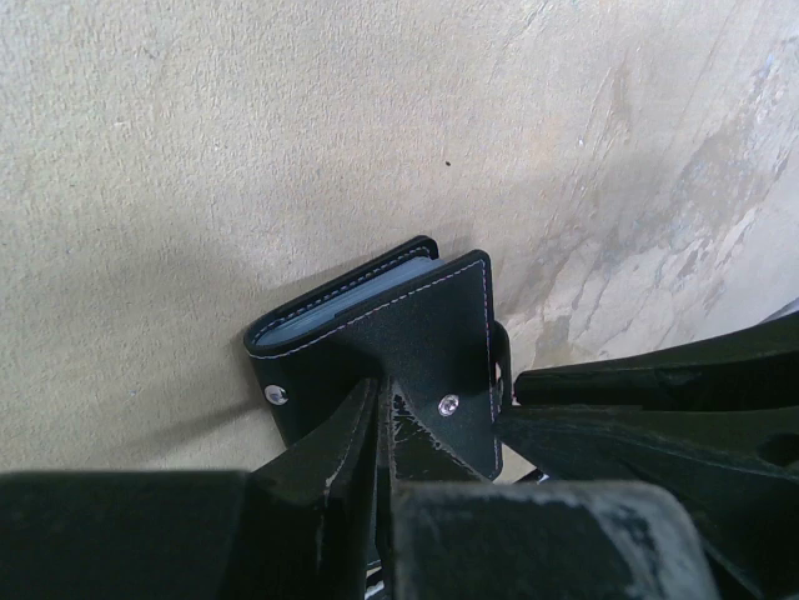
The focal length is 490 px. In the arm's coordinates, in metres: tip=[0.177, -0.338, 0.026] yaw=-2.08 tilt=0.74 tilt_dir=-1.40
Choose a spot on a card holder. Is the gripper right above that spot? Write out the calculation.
Card holder: pixel (397, 318)
Spot straight below the gripper: (348, 361)
Error right in the image ≈ 0.009 m
Error up in the image ≈ 0.020 m
Image right, in the arm's axes = (cos(yaw), sin(yaw)) = (cos(-2.08), sin(-2.08)) = (-0.487, -0.873)
Image up, in the arm's axes = (-sin(yaw), cos(yaw)) = (0.873, -0.487)
Move = error right × image right + error up × image up = 0.009 × (-0.487, -0.873) + 0.020 × (0.873, -0.487) = (0.013, -0.018) m
Target = tip + move = (0.177, -0.338) + (0.013, -0.018) = (0.190, -0.356) m
Distance to move = √(0.013² + (-0.018)²) = 0.022 m
Lined up (within 0.02 m)? 0.022 ≥ 0.02, so no
